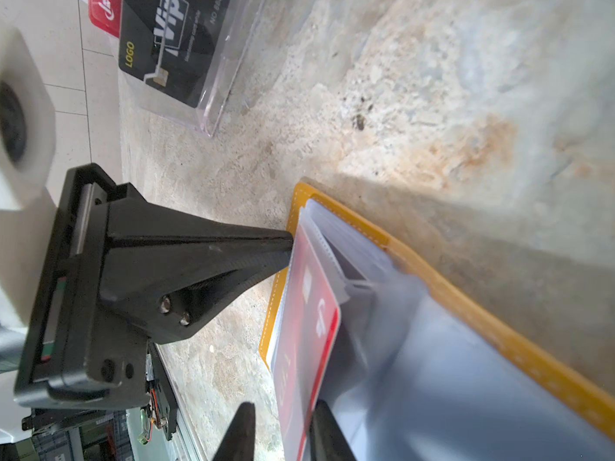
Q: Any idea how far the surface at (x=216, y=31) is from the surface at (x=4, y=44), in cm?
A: 13.4 centimeters
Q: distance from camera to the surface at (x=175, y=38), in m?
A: 0.179 meters
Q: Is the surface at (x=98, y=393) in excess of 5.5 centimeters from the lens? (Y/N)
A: Y
